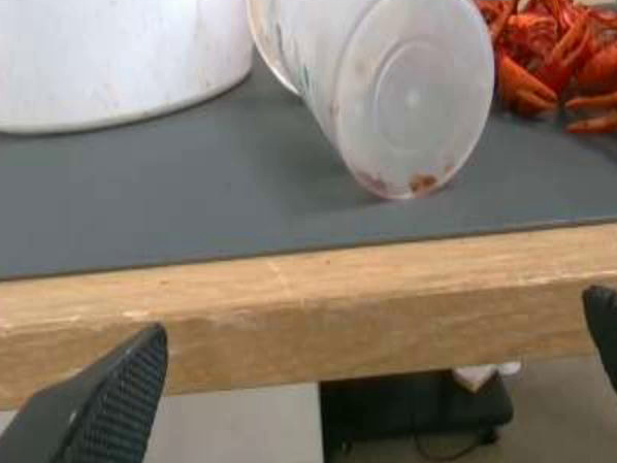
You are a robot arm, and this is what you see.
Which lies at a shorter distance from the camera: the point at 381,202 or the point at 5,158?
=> The point at 381,202, by the look of it.
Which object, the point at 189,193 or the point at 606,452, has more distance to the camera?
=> That would be the point at 606,452.
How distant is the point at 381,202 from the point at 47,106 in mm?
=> I get 198 mm.
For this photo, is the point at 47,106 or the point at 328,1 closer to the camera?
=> I'd say the point at 328,1.
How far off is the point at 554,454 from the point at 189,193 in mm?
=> Estimated: 1109 mm.
